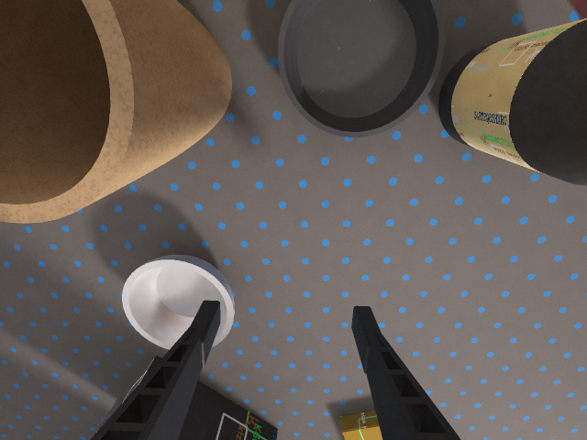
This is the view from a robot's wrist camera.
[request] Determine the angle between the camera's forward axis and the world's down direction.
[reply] 23°
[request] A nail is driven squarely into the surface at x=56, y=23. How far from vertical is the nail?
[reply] 87°
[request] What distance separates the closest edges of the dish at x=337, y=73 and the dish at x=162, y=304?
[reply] 87 millimeters
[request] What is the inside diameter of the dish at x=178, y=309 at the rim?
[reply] 53 millimeters
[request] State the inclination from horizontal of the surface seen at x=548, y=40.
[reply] 89°
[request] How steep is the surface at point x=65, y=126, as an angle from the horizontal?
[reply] 88°
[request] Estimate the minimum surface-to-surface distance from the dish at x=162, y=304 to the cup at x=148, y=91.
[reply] 54 millimeters
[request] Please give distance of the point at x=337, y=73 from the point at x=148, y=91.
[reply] 99 millimeters
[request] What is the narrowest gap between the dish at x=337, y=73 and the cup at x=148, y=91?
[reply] 21 millimeters
